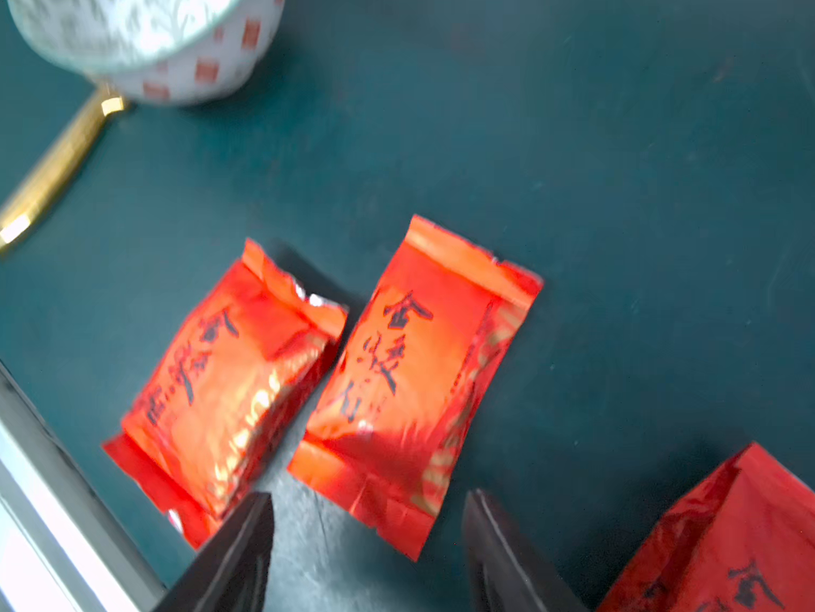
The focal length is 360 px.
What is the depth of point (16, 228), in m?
0.193
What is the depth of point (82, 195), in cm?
19.7
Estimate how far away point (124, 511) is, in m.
0.158
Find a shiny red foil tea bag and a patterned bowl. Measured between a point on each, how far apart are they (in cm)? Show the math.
Shiny red foil tea bag: pixel (250, 355), depth ≈ 13.4 cm
Patterned bowl: pixel (175, 49), depth ≈ 13.2 cm
Offset in the image plane ≈ 10.8 cm
Depth offset = 13.4 - 13.2 = 0.2 cm
Total distance = sqrt(offset in the image plane^2 + depth offset^2) = sqrt(10.8^2 + 0.2^2) = 10.8 cm
